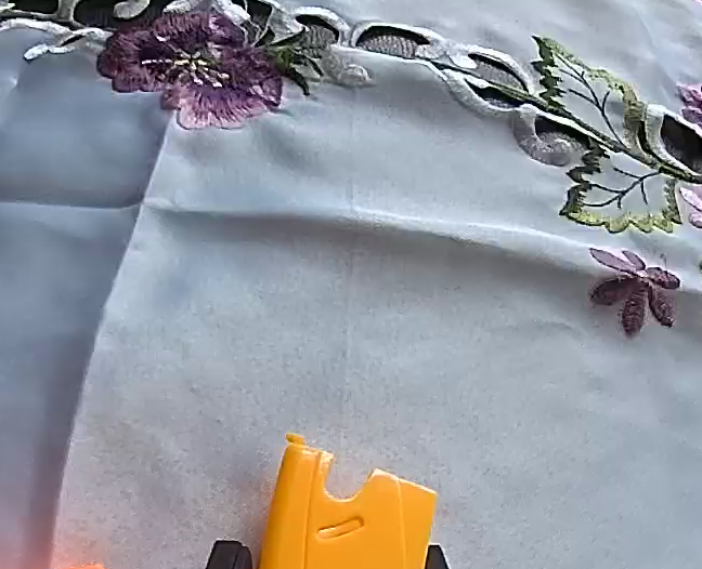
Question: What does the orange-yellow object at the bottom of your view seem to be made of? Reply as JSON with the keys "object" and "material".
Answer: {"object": "orange-yellow object", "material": "plastic"}

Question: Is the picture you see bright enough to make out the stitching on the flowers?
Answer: Yes, the light is good enough to see the stitching on the flowers.

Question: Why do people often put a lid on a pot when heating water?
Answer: A lid keeps heat in, so the water boils sooner.

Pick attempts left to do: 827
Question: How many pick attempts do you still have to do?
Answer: I still have 827 pick attempts left to do.

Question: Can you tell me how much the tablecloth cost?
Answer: I can't tell what the cloth cost from a photo.

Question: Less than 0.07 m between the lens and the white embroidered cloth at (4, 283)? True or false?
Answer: False.

